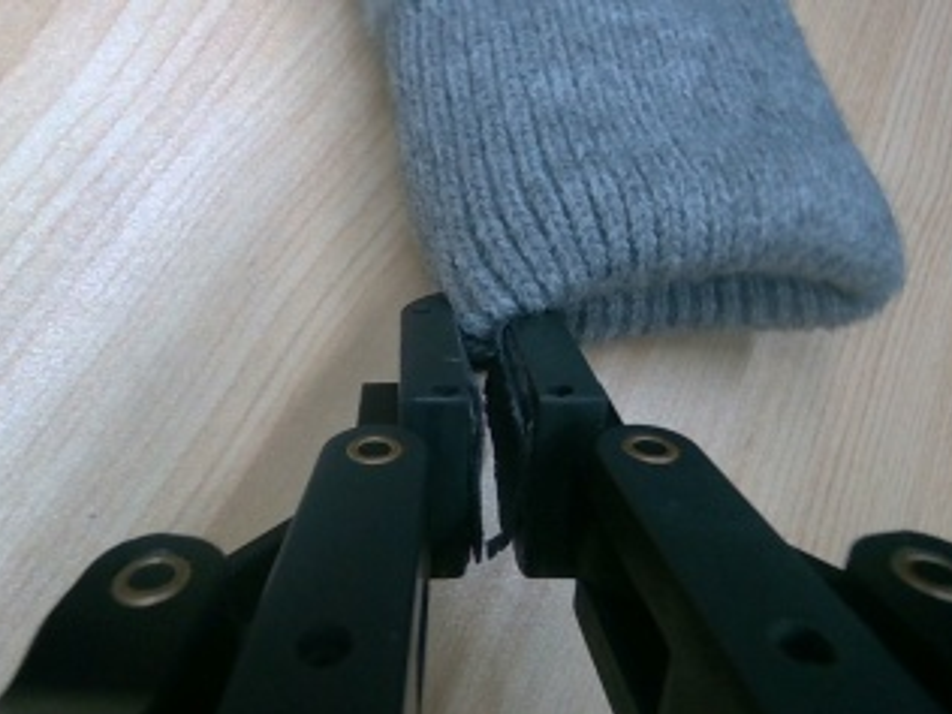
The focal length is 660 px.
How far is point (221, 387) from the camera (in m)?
0.109
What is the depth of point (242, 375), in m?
0.110
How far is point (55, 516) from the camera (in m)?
0.099
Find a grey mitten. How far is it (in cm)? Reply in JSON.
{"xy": [646, 194], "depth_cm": 9.7}
